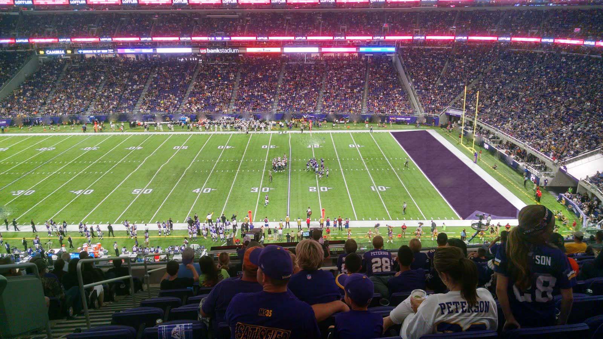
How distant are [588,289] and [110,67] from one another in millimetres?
66058

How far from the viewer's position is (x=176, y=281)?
739 centimetres

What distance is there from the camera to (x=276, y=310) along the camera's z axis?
3.46 meters

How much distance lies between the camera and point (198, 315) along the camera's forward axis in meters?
5.68

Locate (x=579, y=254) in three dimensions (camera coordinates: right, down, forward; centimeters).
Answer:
(609, 187, 955)

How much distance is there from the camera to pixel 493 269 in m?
5.23

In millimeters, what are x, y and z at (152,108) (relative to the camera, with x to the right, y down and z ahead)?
(-18469, -7542, 53906)

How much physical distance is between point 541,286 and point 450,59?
195 feet

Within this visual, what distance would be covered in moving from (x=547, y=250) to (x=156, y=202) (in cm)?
2891

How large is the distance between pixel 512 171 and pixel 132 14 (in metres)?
57.0

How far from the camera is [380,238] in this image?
8.14m

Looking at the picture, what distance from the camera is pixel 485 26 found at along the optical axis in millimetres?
57844

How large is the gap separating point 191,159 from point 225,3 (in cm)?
2871

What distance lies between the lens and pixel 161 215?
93.1ft

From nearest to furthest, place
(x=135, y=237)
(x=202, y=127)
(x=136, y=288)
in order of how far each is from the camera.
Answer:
(x=136, y=288) < (x=135, y=237) < (x=202, y=127)

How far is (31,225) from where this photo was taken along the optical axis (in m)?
26.8

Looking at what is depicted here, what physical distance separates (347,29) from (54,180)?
141 feet

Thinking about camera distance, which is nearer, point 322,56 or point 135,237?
point 135,237

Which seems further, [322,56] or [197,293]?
[322,56]

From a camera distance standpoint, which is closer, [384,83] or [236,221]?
[236,221]

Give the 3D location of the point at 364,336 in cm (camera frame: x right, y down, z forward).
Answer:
(57, 150, 391)

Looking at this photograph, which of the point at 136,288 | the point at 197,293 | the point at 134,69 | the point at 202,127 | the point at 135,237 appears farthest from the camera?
the point at 134,69

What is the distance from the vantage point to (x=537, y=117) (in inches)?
1551
